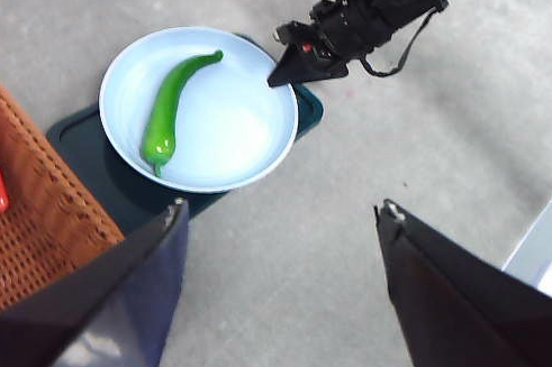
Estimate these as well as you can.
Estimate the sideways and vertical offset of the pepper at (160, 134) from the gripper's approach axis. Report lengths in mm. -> left by 125 millimeters, then down by 124 millimeters
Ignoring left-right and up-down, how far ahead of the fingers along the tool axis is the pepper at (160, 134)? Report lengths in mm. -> 356 millimeters
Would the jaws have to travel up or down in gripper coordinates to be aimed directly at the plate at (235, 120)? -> down
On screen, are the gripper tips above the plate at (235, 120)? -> no
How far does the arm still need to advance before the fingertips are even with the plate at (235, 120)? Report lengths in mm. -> 416 millimeters
